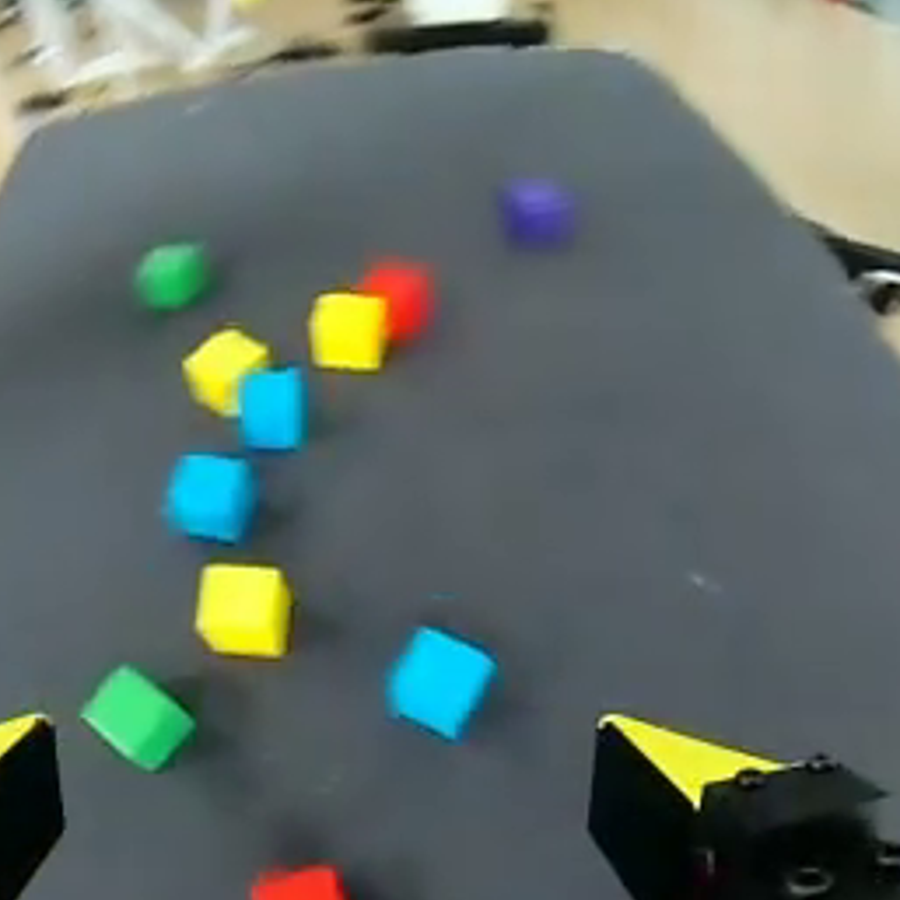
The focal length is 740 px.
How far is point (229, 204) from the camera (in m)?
0.547
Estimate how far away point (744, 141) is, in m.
2.004
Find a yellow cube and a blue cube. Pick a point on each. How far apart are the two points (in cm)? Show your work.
Yellow cube: pixel (239, 597), depth ≈ 31.2 cm
Blue cube: pixel (442, 677), depth ≈ 28.3 cm
Gap in the image plane ≈ 8.8 cm
Depth gap = 31.2 − 28.3 = 2.9 cm
Straight-line distance = √(gap in the image plane² + depth gap²) = √(8.8² + 2.9²) = 9.3 cm
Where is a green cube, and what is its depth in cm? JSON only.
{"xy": [131, 712], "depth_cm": 28.3}
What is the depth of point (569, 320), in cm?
43.6
